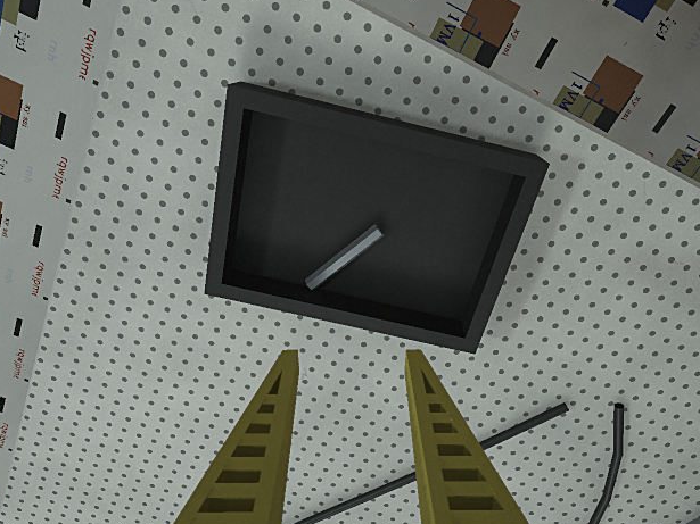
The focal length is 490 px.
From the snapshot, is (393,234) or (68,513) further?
(68,513)

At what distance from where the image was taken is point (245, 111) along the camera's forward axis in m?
0.185

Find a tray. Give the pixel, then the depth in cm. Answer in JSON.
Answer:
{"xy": [352, 189], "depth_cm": 20.6}

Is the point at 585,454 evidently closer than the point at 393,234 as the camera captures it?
No

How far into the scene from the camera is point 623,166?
0.648ft

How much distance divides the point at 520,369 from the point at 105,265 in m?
0.205

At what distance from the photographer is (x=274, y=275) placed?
22.5 cm

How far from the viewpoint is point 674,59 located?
780mm

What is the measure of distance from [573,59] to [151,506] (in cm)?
83.7

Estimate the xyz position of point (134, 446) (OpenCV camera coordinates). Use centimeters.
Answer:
(-11.9, 10.3, 27.6)

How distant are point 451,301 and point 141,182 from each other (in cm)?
14.6

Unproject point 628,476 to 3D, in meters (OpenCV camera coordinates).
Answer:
(0.152, 0.117, 0.263)

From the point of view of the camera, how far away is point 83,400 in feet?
0.871

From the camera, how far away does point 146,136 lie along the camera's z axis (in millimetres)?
206

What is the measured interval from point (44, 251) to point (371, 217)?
3.273ft

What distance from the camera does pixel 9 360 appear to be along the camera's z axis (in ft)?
3.646

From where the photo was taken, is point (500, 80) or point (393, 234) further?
point (393, 234)

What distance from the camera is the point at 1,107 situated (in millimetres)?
886
